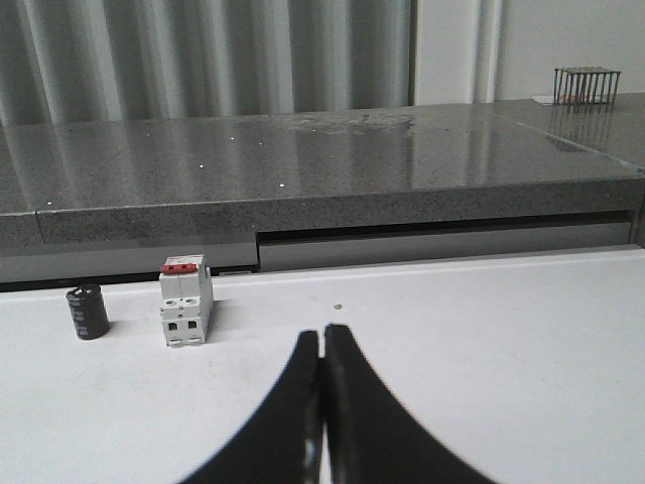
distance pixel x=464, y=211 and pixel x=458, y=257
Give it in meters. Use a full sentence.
A string stretched from pixel x=464, y=211 to pixel x=458, y=257 would measure 0.069 m.

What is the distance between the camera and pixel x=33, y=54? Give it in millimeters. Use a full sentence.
Pixel x=33, y=54 sits 1006 mm from the camera.

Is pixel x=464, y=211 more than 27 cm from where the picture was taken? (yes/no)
Yes.

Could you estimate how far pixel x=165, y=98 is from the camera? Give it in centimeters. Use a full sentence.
Seen from the camera, pixel x=165, y=98 lies at a depth of 105.4 cm.

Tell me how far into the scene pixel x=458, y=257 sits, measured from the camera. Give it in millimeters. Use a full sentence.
From where the picture was taken, pixel x=458, y=257 is about 615 mm away.

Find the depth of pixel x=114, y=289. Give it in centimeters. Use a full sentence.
From the viewpoint of this photo, pixel x=114, y=289 is 57.2 cm away.

